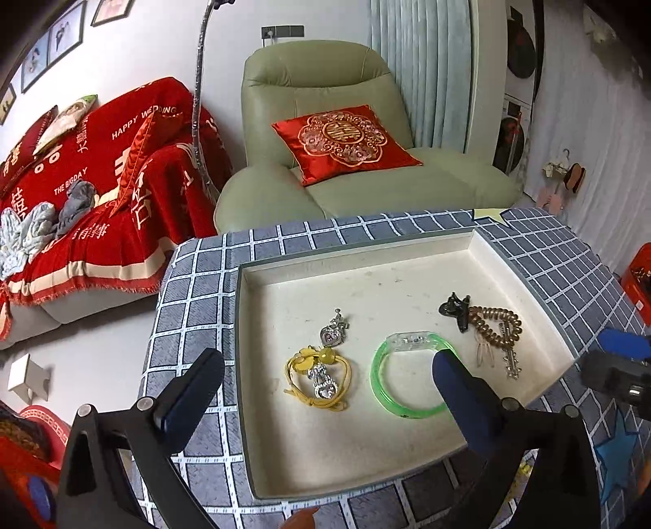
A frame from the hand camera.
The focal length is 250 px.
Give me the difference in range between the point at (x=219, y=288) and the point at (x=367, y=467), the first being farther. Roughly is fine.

13 centimeters

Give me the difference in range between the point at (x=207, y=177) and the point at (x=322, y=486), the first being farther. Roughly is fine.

51 centimeters

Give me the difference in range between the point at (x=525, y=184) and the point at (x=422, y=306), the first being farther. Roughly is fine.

147 centimeters

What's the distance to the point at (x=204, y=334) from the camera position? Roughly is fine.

22 centimeters

